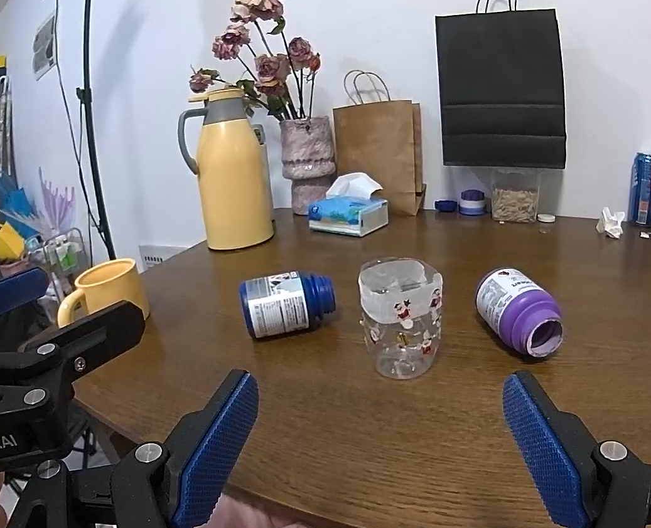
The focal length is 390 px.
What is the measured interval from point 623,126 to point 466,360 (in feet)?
2.32

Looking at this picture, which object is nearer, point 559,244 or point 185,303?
point 185,303

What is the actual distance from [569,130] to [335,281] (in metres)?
0.62

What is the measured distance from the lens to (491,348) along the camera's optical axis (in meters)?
0.34

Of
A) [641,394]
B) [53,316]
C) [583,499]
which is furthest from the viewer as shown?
[53,316]

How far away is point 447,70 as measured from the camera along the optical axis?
0.67 m

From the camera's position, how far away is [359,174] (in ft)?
2.56

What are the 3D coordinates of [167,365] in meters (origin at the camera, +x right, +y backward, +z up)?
(-0.173, -0.384, -0.108)

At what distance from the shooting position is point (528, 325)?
0.969ft

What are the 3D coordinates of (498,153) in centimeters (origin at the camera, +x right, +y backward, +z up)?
(32.7, -66.9, 21.7)

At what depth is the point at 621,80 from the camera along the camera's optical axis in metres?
0.58

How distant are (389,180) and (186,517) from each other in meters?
0.84

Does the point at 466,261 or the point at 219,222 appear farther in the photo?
the point at 219,222

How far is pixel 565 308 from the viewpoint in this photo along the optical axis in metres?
0.39

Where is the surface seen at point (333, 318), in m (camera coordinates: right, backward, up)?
(0.009, -0.444, -0.063)

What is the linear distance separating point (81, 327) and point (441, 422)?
250mm

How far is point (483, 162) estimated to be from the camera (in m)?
0.69

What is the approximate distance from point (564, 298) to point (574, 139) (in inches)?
19.29

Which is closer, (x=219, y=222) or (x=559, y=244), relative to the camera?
(x=559, y=244)

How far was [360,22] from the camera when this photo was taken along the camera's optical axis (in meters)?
0.81

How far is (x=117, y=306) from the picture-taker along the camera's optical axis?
0.13 metres

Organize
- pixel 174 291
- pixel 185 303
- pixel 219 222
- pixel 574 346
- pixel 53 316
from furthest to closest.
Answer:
1. pixel 53 316
2. pixel 219 222
3. pixel 174 291
4. pixel 185 303
5. pixel 574 346

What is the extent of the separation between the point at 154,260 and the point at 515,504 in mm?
1505
